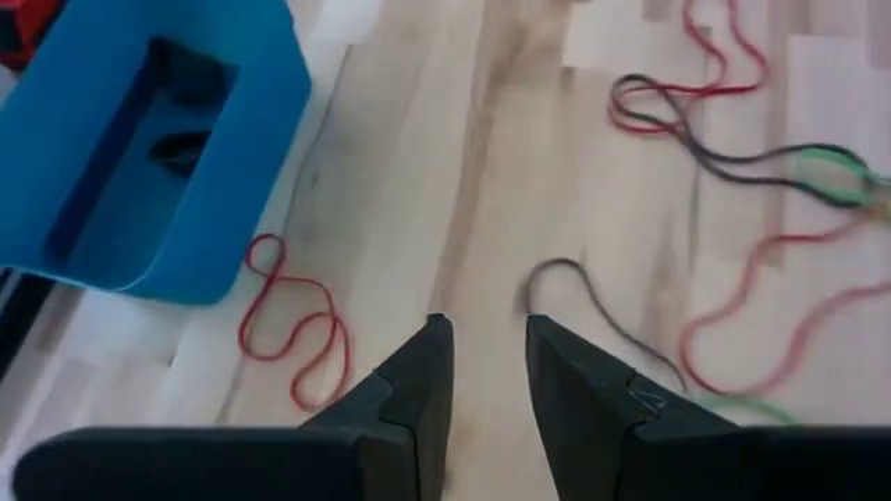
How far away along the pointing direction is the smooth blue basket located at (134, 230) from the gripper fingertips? 0.166 m
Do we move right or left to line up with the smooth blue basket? Left
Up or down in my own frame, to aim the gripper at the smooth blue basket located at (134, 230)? Down
